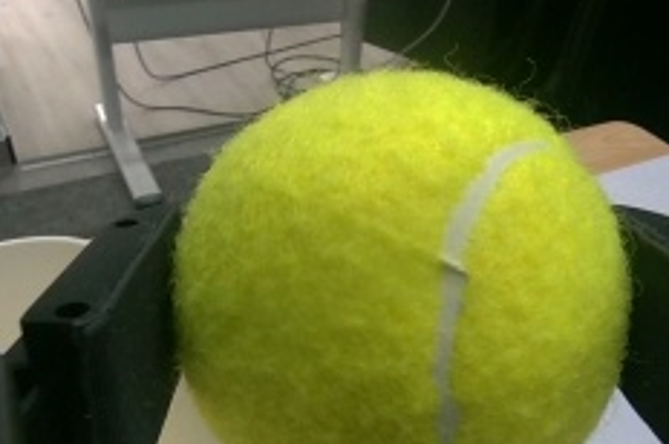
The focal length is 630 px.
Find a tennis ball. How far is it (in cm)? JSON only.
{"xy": [399, 295], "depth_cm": 7.8}
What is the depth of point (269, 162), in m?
0.09
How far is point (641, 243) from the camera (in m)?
0.10
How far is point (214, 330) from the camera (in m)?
0.09
